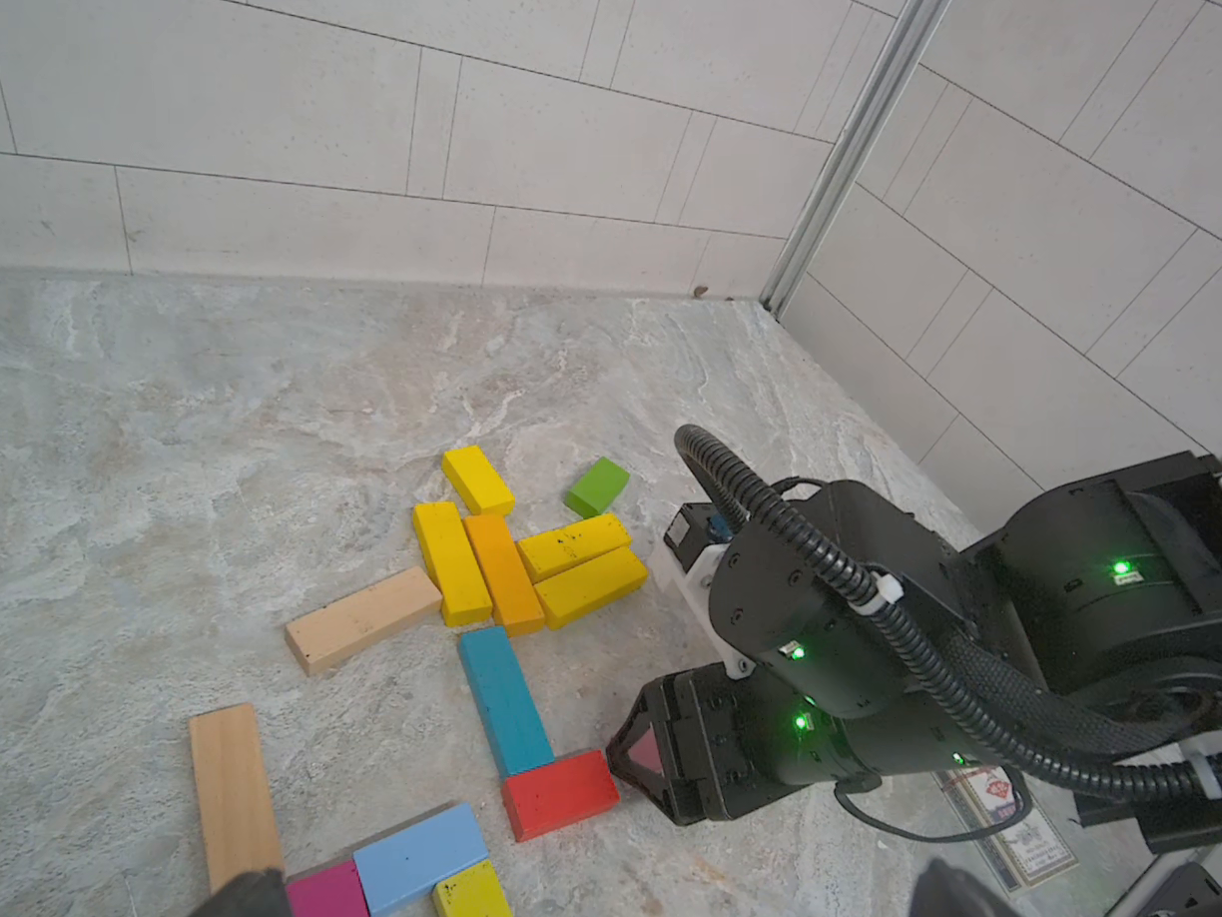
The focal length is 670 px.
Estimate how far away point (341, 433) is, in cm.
49.8
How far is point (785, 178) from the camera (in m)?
0.847
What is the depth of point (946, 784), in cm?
46.0
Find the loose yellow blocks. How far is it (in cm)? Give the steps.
Position in the image: (450, 564)
Edges: (431, 503), (472, 624)
Apparent size = sqrt((472 - 431)^2 + (624 - 503)^2) = 128 px
Physical size: about 9.1 cm
Distance from the camera = focal length * physical size / apparent size = 670 * 9.1 / 128 = 47.6 cm
